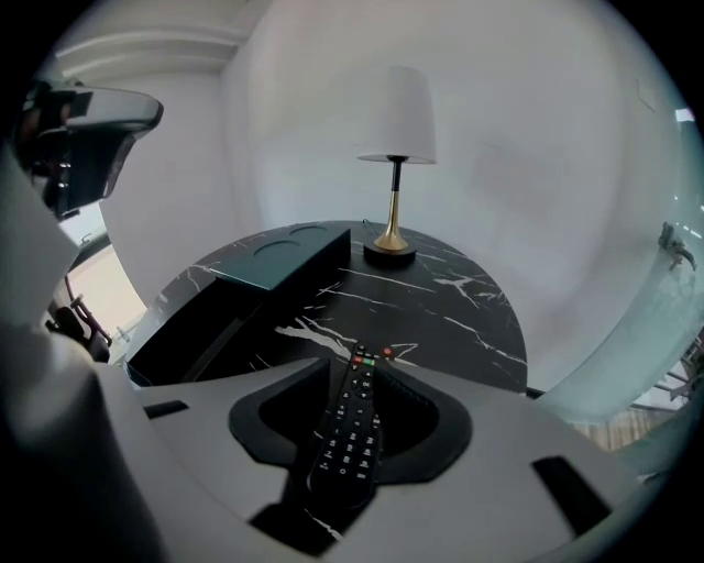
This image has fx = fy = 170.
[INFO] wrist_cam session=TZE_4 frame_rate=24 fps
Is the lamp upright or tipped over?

Upright

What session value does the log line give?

TZE_4

How far does the camera sit from the brass stem seen at [393, 214], in metres?

0.342

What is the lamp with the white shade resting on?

The lamp is on the black marble-patterned table.

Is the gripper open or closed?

Open, jaws apart

